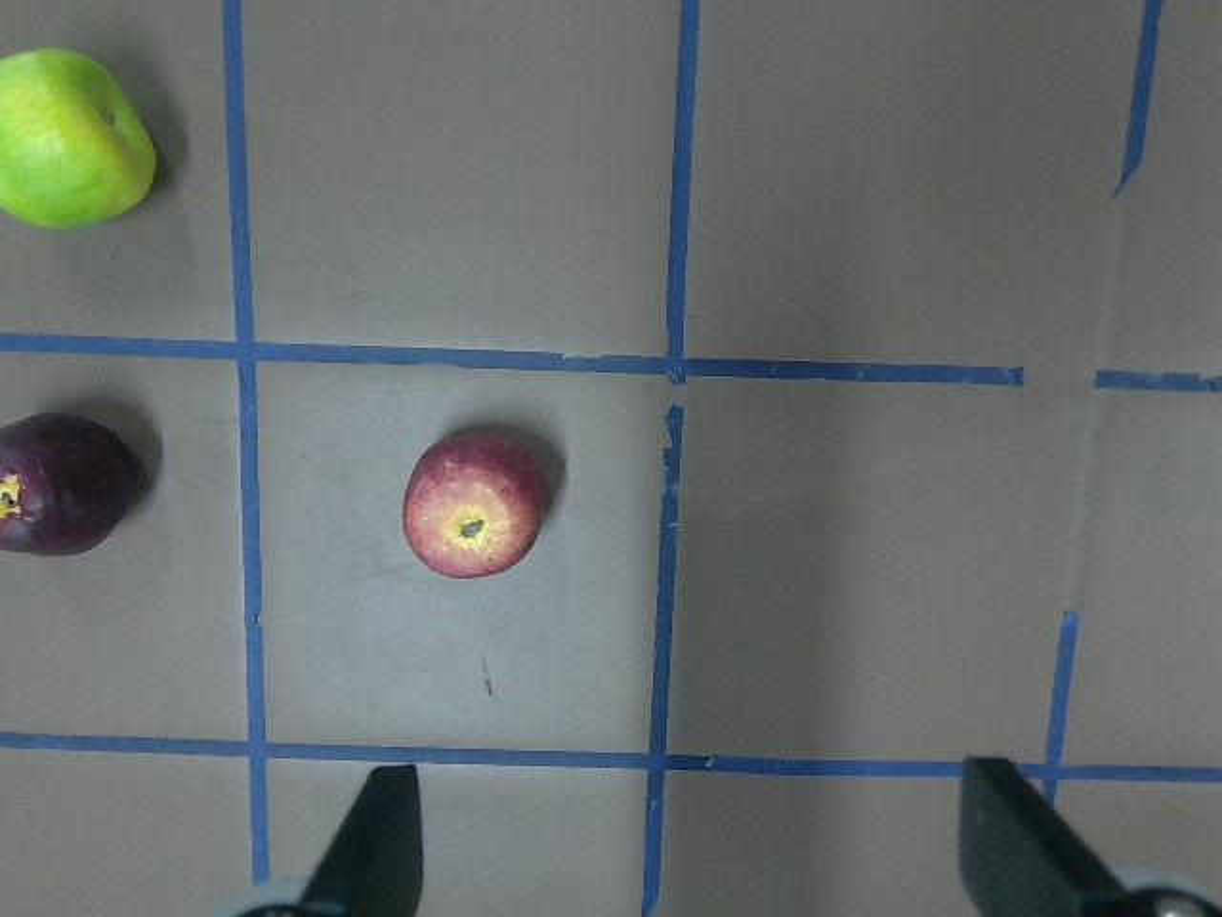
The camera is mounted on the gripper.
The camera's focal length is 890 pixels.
In the real scene, the dark purple apple near (62, 482) and the red apple near (474, 505) are separated by 205 mm, point to point.
A grasp on the red apple near (474, 505) requires a jaw opening of about 70 mm.
Measured from the camera, the red apple near (474, 505) is 445 mm away.
